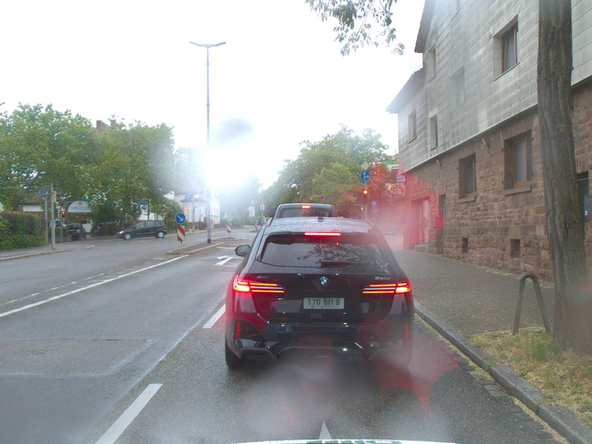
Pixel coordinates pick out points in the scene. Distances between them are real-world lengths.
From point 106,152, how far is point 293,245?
2071 inches

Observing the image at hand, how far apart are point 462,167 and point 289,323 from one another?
14.8 meters

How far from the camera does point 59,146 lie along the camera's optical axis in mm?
55884

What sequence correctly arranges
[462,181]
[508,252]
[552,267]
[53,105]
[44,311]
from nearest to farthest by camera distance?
1. [44,311]
2. [552,267]
3. [508,252]
4. [462,181]
5. [53,105]

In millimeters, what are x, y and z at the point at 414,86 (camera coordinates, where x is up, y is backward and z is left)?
(4951, -22741, -4570)

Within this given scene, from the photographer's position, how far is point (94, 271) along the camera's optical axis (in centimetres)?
1698

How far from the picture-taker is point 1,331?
8.18 meters

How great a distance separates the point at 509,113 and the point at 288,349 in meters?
10.8

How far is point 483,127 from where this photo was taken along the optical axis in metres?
15.8

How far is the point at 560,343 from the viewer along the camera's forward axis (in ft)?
18.3

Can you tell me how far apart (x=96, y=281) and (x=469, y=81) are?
447 inches

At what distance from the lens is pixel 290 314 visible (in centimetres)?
528

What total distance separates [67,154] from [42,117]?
569 centimetres

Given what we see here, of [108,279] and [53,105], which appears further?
[53,105]

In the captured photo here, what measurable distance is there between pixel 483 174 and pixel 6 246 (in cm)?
2415

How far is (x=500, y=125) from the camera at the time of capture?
15.2 m

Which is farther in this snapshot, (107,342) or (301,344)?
(107,342)

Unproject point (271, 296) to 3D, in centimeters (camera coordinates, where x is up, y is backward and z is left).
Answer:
(-63, -531, 21)

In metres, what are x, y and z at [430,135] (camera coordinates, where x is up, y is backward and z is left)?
(2.96, -21.35, -4.86)

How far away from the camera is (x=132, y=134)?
188 feet

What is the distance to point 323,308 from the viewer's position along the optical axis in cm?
524

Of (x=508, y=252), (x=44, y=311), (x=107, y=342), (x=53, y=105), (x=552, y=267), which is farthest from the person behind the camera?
(x=53, y=105)
